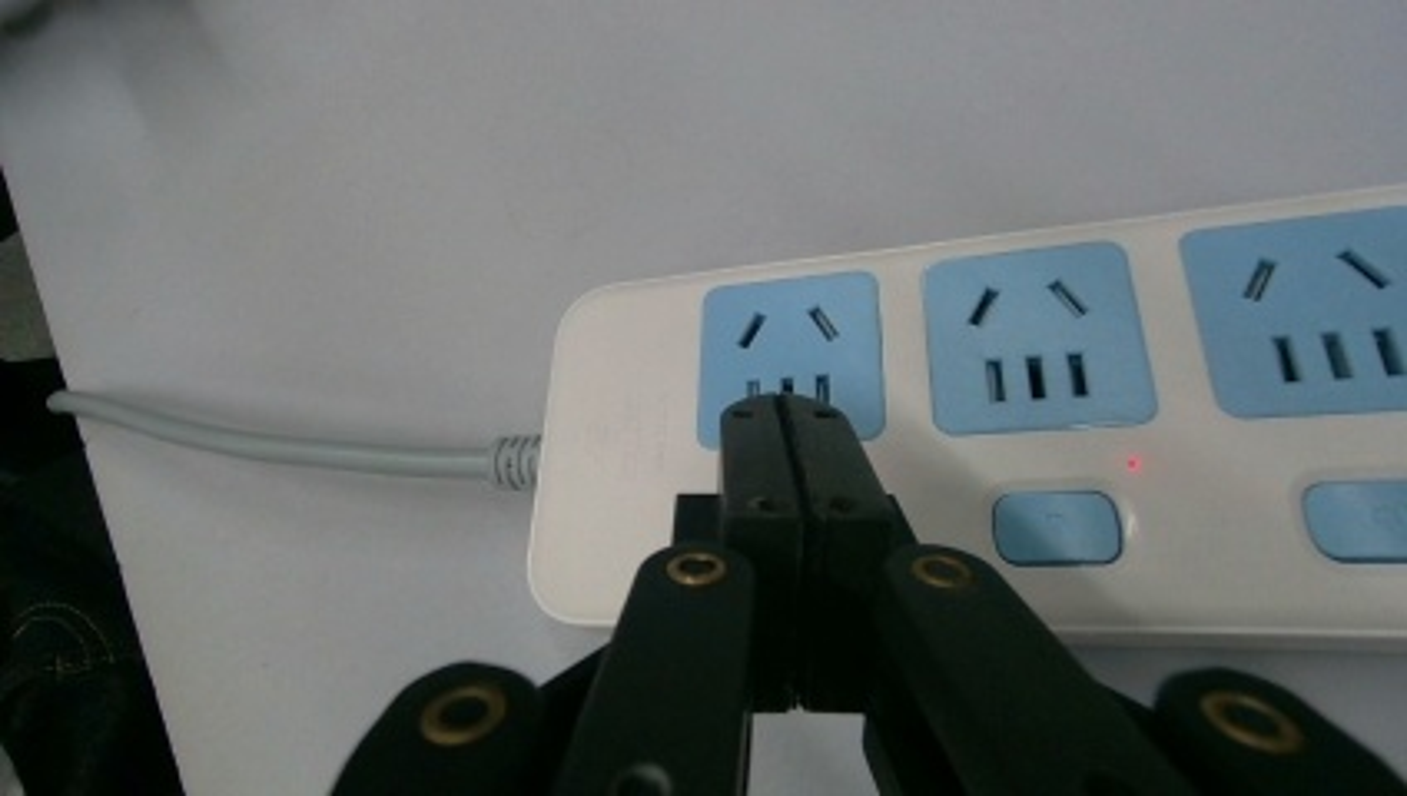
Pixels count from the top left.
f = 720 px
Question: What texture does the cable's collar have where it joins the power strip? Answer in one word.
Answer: Ribbed

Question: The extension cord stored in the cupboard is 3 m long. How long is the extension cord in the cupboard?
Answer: The extension cord in the cupboard is 3 m long.

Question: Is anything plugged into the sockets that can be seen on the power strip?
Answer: No, the sockets in view look empty.

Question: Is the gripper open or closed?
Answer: It is closed.

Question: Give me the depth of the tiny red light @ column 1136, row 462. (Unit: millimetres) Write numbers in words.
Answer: one hundred eleven millimetres

